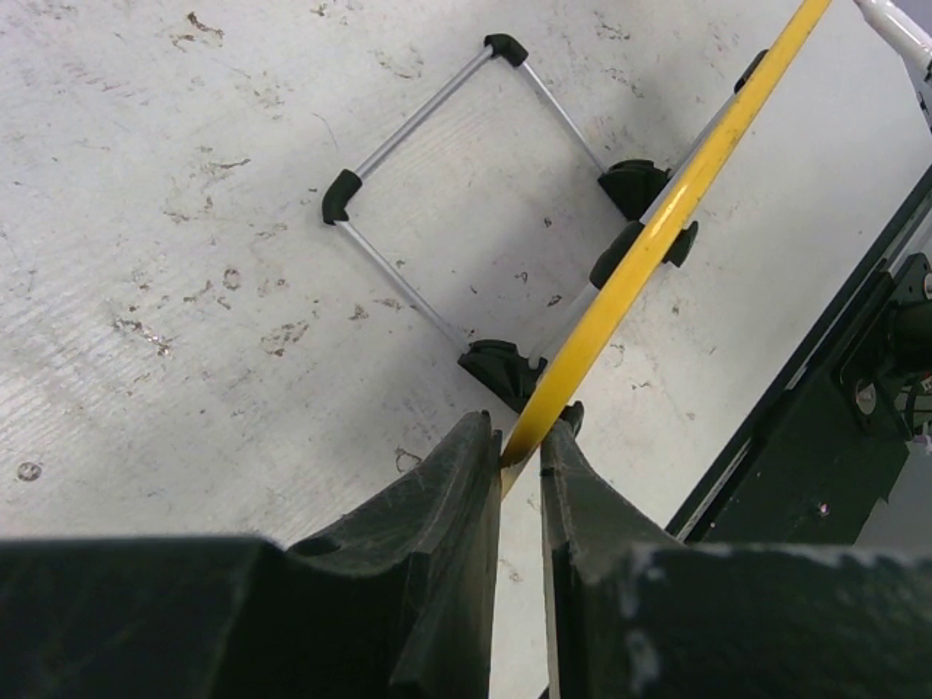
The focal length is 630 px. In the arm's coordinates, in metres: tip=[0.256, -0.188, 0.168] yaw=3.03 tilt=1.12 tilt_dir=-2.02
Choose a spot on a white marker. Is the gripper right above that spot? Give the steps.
White marker: at (925, 54)
Where the gripper would land: (325, 432)
Offset right in the image ≈ 0.122 m
Offset up in the image ≈ 0.117 m
Image right, in the arm's axes = (cos(yaw), sin(yaw)) = (cos(3.03), sin(3.03)) = (-0.994, 0.111)
Image up, in the arm's axes = (-sin(yaw), cos(yaw)) = (-0.111, -0.994)
Move = offset right * image right + offset up * image up = 0.122 * (-0.994, 0.111) + 0.117 * (-0.111, -0.994) = (-0.134, -0.103) m
Target = tip + move = (0.256, -0.188) + (-0.134, -0.103) = (0.122, -0.291) m
Length of the move = sqrt((-0.134)^2 + (-0.103)^2) = 0.169 m
Lined up (within 0.02 m)? 0.169 >= 0.02, so no
